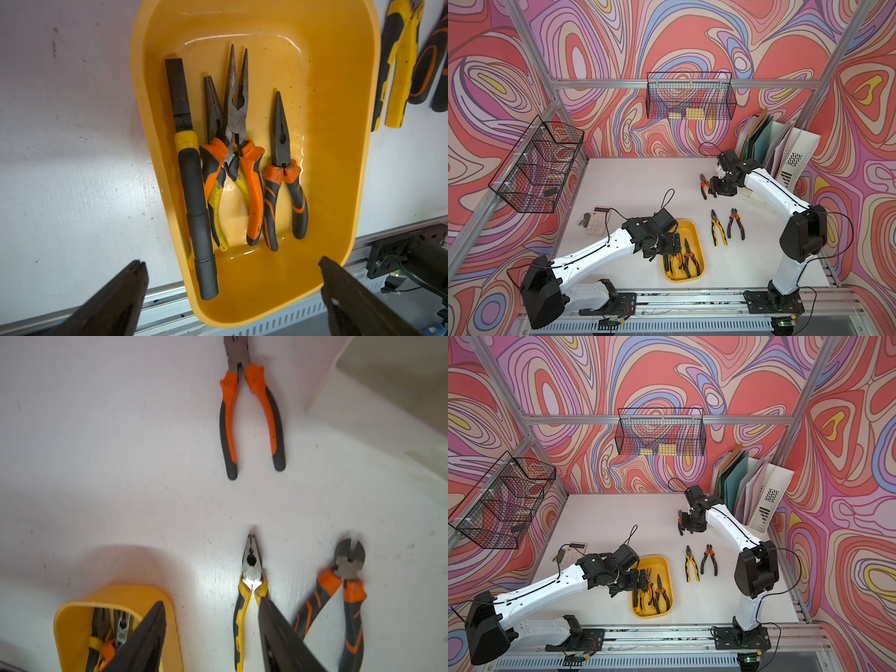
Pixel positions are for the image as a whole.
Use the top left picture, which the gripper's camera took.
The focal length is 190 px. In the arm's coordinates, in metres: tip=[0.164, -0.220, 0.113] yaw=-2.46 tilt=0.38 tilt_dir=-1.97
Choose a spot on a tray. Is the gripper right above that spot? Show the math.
Tray: pixel (339, 145)
Spot straight below the gripper: (207, 213)
Error right in the image ≈ 0.128 m
Error up in the image ≈ 0.042 m
Image right, in the arm's axes = (cos(yaw), sin(yaw)) = (cos(-2.46), sin(-2.46)) = (-0.777, -0.630)
Image up, in the arm's axes = (-sin(yaw), cos(yaw)) = (0.630, -0.777)
Move = error right × image right + error up × image up = 0.128 × (-0.777, -0.630) + 0.042 × (0.630, -0.777) = (-0.073, -0.113) m
New position = tip + move = (0.164, -0.220) + (-0.073, -0.113) = (0.091, -0.333) m
Distance to move = √((-0.073)² + (-0.113)²) = 0.135 m
Lined up (within 0.02 m)? 0.135 ≥ 0.02, so no
